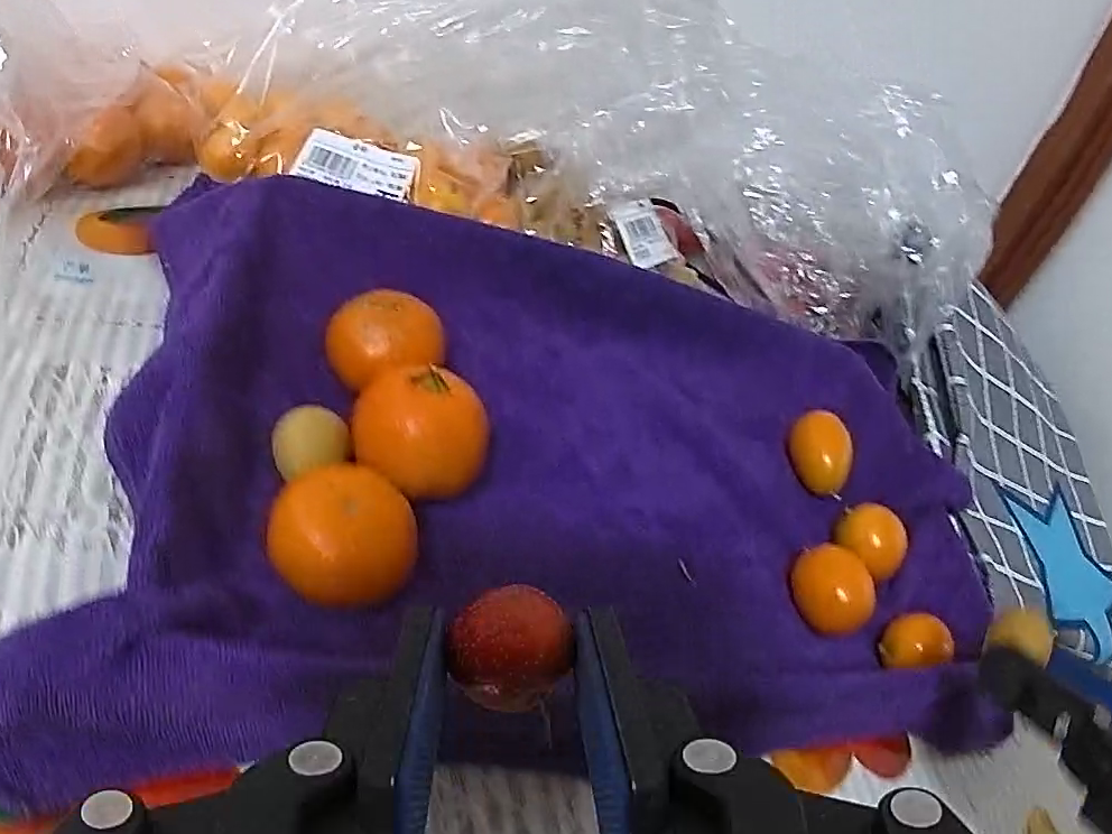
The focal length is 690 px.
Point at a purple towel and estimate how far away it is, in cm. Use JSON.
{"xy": [632, 391], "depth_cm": 30.4}
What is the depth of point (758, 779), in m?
0.072
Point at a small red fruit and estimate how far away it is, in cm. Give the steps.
Location: (511, 646)
Edge pixels: (463, 689), (560, 607)
Size in pixels = √((560 − 463)² + (689 − 607)²) = 127 px
Real size ≈ 2.2 cm
Depth = focal length × real size ÷ size in pixels = 690 × 2.2 ÷ 127 = 12.0 cm
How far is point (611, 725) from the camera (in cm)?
8.7
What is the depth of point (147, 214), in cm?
26.8
